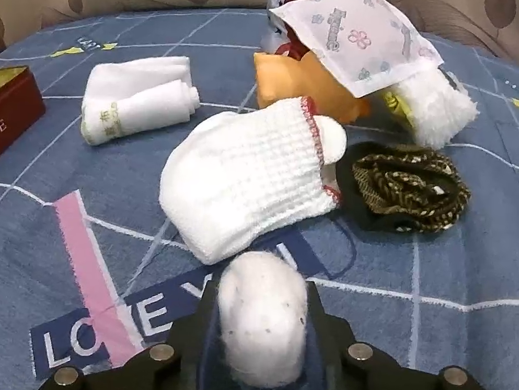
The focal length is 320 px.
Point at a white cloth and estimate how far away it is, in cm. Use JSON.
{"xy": [249, 175], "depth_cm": 14.6}
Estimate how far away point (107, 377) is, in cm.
6.8
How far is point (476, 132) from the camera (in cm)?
21.3
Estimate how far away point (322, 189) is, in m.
0.15
